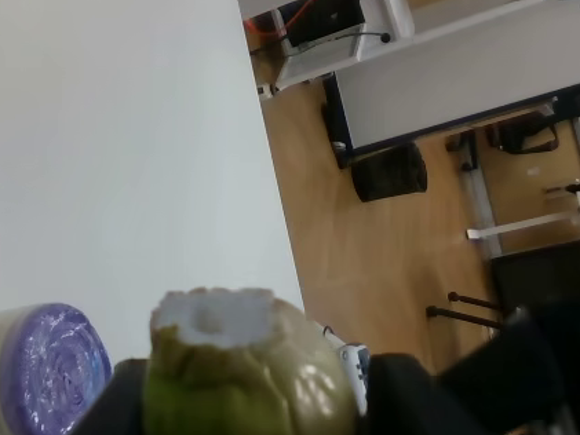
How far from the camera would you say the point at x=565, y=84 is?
Looks like 4.122 metres.
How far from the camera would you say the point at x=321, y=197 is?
Looks like 3.977 metres.
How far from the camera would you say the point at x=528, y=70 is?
Looks like 4.163 metres.
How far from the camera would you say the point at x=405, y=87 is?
Looks like 4.349 metres.
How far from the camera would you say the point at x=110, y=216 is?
Looks like 0.602 metres.
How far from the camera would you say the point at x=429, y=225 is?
Looks like 5.517 metres.
